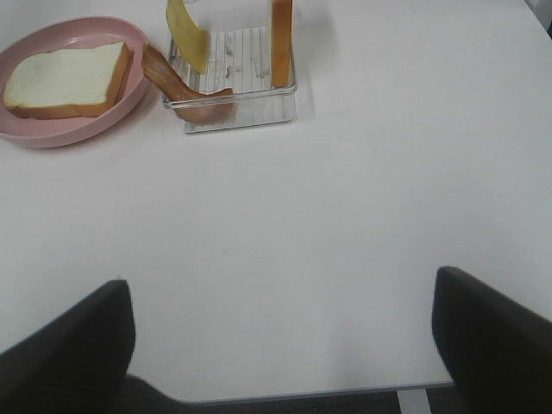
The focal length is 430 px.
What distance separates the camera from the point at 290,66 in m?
0.43

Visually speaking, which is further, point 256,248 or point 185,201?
point 185,201

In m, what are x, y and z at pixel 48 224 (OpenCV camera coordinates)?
(-0.214, 0.031, 0.409)

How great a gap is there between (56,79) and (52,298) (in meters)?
0.25

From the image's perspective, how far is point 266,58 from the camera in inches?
20.05

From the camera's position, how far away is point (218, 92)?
0.42 metres

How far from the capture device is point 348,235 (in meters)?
0.36

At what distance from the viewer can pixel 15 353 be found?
0.265 ft

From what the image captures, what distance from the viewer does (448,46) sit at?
48.1 centimetres

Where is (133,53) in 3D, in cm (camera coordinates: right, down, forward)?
(-17.3, -16.8, 52.7)

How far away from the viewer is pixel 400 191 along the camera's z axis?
382mm

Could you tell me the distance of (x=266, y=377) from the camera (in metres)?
0.31

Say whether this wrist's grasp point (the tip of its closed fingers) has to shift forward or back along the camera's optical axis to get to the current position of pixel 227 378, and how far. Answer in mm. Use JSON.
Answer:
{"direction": "forward", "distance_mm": 192}

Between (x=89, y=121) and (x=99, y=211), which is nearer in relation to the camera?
(x=99, y=211)

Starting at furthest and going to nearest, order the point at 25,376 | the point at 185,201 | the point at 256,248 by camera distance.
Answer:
1. the point at 185,201
2. the point at 256,248
3. the point at 25,376

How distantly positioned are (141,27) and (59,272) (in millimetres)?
351

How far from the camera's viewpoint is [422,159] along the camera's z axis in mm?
399

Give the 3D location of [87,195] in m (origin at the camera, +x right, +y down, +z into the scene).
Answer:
(-0.184, 0.003, 0.424)

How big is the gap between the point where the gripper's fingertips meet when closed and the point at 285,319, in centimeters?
22.0

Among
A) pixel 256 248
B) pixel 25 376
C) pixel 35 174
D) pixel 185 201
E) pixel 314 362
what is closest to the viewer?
pixel 25 376

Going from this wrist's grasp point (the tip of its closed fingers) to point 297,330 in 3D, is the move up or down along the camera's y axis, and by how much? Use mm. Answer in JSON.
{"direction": "down", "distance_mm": 73}

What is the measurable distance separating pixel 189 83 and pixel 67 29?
19.2cm

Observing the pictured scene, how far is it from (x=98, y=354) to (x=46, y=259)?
33.5 cm

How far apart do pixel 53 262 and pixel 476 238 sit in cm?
36.0

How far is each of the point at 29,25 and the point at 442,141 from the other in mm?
571

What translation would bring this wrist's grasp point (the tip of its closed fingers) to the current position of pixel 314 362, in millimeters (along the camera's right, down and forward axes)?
(27, 91, 190)

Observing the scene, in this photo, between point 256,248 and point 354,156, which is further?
point 354,156
